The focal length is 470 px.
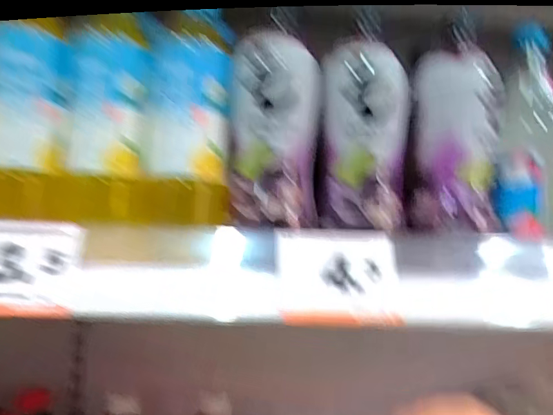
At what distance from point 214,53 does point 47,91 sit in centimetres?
12.6

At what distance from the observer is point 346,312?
0.31 m

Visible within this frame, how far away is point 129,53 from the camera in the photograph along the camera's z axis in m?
0.35

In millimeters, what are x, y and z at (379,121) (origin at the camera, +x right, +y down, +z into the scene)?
(77, -65, 352)

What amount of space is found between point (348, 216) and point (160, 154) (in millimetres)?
145

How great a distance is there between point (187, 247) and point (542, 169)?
0.28 metres

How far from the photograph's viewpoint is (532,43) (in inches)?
14.98

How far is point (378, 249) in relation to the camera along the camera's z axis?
13.20 inches

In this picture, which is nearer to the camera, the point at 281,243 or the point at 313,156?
the point at 281,243

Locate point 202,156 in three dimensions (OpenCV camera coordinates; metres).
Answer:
(-0.054, -0.037, 0.341)

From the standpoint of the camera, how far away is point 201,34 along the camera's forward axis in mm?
358

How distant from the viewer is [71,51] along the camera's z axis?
341 millimetres

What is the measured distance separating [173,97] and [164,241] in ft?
0.34

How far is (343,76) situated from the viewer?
15.65 inches

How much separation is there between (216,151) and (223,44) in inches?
3.59

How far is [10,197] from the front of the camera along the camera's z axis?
0.34 meters

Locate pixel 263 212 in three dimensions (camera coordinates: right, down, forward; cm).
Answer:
(-0.9, 0.4, 33.4)

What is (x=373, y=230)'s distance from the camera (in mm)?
338

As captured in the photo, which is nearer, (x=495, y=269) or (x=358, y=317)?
(x=358, y=317)

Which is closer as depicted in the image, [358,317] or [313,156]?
[358,317]

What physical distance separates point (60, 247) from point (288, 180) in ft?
0.53
